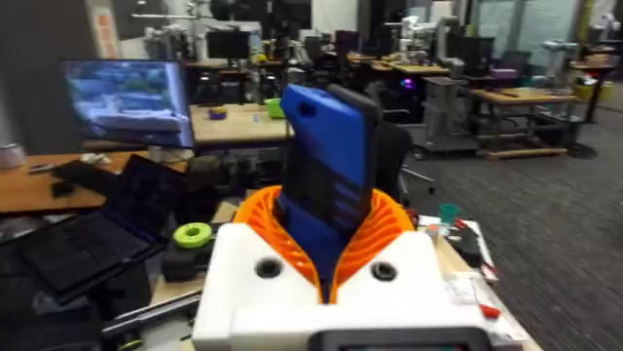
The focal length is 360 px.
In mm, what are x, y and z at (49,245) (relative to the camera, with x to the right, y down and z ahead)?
(-682, 193, 908)

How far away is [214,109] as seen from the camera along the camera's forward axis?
2.502 meters

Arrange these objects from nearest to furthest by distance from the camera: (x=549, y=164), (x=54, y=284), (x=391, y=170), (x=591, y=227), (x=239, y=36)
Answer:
(x=54, y=284) → (x=391, y=170) → (x=591, y=227) → (x=549, y=164) → (x=239, y=36)

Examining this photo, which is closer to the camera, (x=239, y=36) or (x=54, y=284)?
(x=54, y=284)

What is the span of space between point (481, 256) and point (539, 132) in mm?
3535

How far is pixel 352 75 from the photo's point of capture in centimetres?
557.0

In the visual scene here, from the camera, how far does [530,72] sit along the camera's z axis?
4.313 m

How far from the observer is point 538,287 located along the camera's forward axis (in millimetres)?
1996

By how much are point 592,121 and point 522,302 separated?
158.60 inches

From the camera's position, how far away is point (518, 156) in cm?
388.2

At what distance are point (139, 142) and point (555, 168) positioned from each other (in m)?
3.833

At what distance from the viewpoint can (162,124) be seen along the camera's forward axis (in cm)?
140.5

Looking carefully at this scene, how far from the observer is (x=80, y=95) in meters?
1.439

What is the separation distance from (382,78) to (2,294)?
4627mm

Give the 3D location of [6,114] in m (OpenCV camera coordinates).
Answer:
(-2.122, -0.379, 2.436)

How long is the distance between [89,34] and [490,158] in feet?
12.121

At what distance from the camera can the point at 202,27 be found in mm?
4722

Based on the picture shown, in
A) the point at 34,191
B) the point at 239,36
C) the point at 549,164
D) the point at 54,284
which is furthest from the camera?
the point at 239,36

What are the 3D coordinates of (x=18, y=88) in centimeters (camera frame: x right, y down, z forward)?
(-200.9, -55.2, 240.5)

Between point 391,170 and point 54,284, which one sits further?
point 391,170

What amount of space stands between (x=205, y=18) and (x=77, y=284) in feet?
15.009

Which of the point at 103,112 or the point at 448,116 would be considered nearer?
the point at 103,112

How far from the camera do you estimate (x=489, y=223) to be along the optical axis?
2604 mm
